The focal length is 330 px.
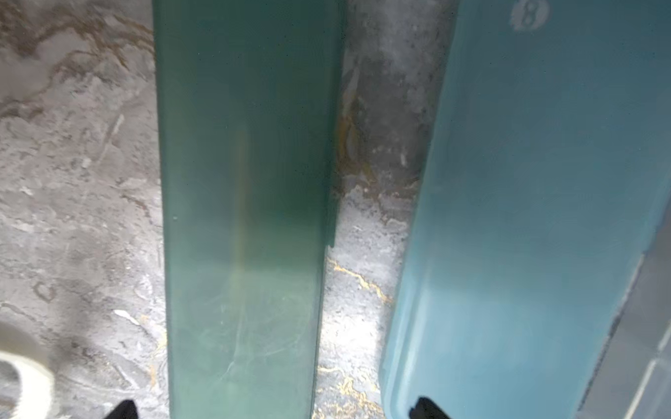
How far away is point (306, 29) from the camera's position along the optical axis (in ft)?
0.39

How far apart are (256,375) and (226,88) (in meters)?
0.11

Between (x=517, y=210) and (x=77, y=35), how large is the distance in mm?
198

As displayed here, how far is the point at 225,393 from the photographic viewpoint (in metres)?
0.14

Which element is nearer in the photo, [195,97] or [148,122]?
[195,97]

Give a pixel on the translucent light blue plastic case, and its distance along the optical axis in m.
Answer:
(538, 198), 0.136 m

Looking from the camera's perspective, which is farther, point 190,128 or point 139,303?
point 139,303

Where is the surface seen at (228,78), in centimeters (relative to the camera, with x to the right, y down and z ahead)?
(-4.0, -4.5, 12.1)

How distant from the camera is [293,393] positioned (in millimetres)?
142

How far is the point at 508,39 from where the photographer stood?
12.8 cm

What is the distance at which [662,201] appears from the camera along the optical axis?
0.14 m

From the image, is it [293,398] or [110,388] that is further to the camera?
[110,388]

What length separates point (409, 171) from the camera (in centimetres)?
15.0

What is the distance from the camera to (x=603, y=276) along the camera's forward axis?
0.14 meters

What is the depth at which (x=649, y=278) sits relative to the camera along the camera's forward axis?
0.15 m

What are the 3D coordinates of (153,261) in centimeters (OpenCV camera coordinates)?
(-9.4, 2.5, 15.7)

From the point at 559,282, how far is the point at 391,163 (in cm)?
7.5

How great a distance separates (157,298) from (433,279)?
135mm
